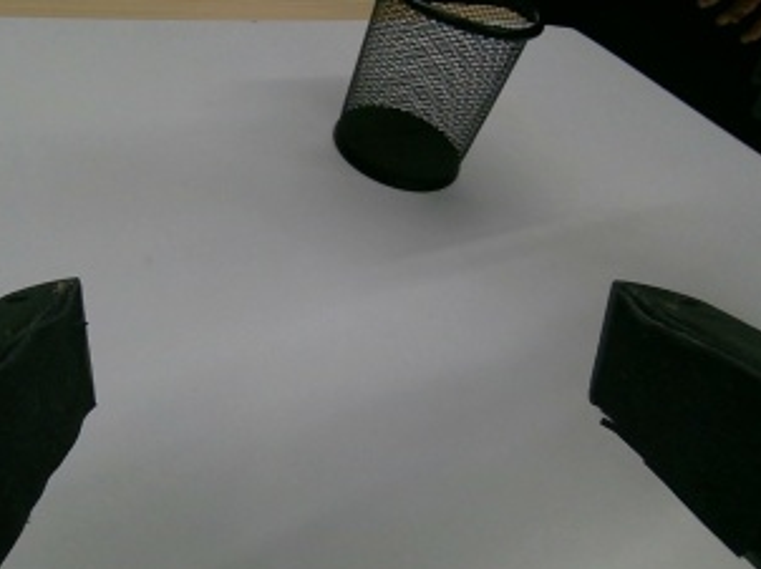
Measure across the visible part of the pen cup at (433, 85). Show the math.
Physical size ≈ 7.5 cm
Opposite edges: (359, 62), (491, 104)
Size in the image = sqrt((491 - 359)^2 + (104 - 62)^2) = 139 px
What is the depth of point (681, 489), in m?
0.076
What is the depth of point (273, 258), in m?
0.264
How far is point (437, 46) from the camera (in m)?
0.263
